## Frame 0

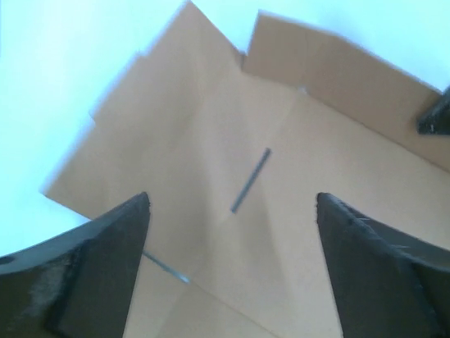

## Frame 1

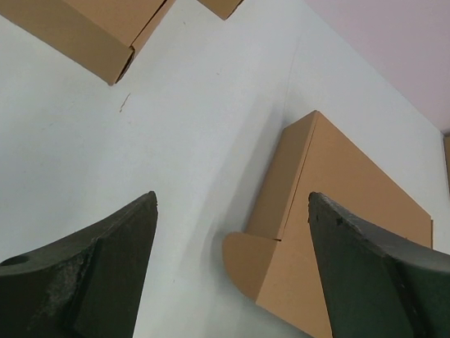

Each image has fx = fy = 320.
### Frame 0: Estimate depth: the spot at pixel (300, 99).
298 millimetres

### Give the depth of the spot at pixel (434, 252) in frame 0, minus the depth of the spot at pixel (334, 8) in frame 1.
-480 millimetres

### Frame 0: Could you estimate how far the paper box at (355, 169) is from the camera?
286 millimetres

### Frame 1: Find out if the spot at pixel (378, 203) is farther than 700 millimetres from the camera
no

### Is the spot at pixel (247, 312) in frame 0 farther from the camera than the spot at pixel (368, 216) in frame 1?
no

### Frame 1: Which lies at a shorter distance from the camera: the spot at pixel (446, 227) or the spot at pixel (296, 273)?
the spot at pixel (296, 273)

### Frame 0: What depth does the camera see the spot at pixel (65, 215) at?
252 millimetres

